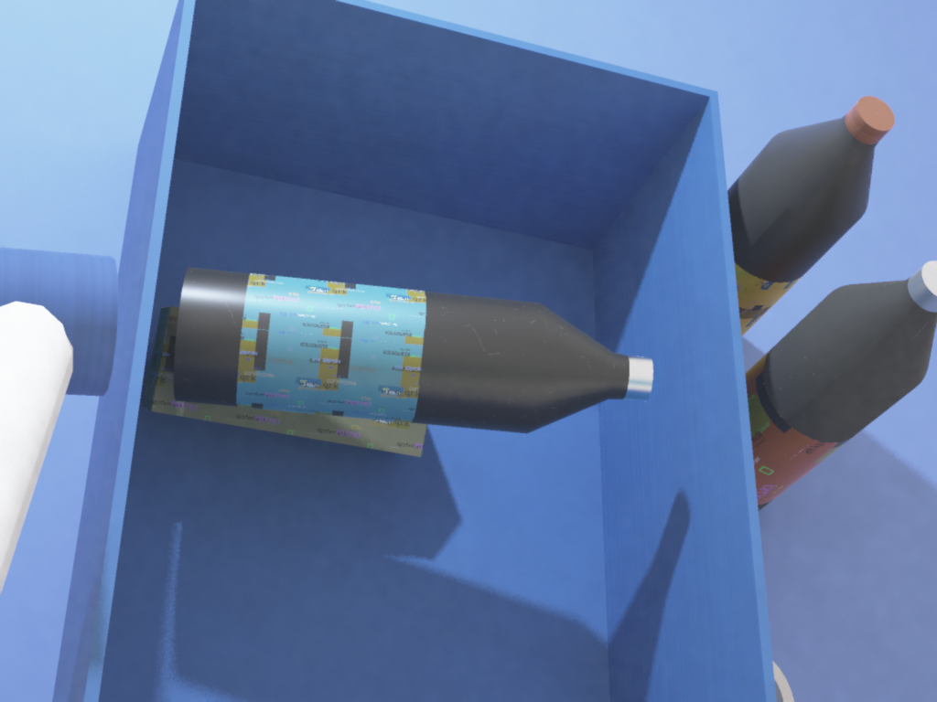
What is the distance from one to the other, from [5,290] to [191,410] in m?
0.298

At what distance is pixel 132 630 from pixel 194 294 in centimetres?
23.4

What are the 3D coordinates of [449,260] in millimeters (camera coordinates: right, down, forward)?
(-16, -75, 1249)

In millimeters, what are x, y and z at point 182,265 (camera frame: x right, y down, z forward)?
(-219, -66, 1158)

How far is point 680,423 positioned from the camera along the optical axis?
1077 millimetres

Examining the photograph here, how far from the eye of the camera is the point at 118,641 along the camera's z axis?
39.39 inches

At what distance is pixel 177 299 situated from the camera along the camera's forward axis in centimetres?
114.2

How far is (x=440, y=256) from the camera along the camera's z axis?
4.095 feet

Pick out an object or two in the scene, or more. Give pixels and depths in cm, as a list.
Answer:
- bottle (390, 354): 95.7 cm

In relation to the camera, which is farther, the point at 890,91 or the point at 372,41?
the point at 890,91

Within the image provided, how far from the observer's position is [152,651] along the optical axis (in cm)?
100.5

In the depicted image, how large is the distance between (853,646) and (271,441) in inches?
19.38

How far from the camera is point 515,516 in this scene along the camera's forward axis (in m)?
1.152

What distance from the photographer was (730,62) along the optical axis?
1492 millimetres

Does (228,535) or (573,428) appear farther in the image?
(573,428)

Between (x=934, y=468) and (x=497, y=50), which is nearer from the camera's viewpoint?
(x=497, y=50)

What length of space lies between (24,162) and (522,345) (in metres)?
0.443

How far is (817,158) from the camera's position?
107.0 centimetres
